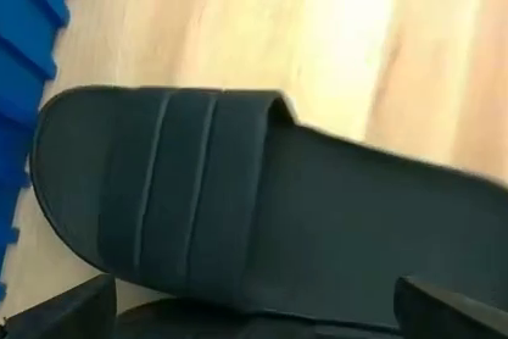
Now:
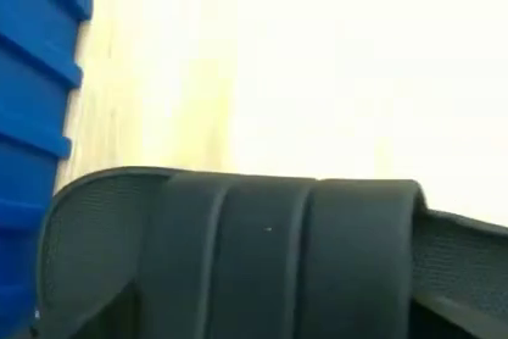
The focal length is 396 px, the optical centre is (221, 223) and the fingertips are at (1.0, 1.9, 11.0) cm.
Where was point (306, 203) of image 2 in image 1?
[213, 110]
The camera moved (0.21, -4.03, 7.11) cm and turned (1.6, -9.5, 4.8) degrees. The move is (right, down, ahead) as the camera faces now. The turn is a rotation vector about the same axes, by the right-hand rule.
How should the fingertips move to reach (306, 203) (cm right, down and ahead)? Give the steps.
In image 1: (213, 110)
Lens distortion: small
Corrected for the turn = (213, 110) rotated by (-1.6, 9.5, -4.8) degrees = (270, 119)
Disparity in y = 119 - 203 = -84 px
Pixels from centre = 119 - 223 = -104 px
Depth = (focal length * move down - pixels from centre * move ahead) / disparity = (396 * (-4.03) - (-104) * 7.11) / (-84) = (-1595.88 - (-739.44)) / (-84) = -856.44 / (-84) = 10.2 cm
Right of the camera = (x - centre x) * depth / focal length = (306 - 221) * 10.2 / 396 = 2.2 cm
Down from the camera = (y - centre y) * depth / focal length = (203 - 223) * 10.2 / 396 = -0.5 cm
Offset = (right, down, depth) - fingertips = (2.2, -0.5, 10.2) - (1.0, 1.9, 11.0) = (1.2, -2.4, -0.8) cm
Is that point where the fingertips would close? no
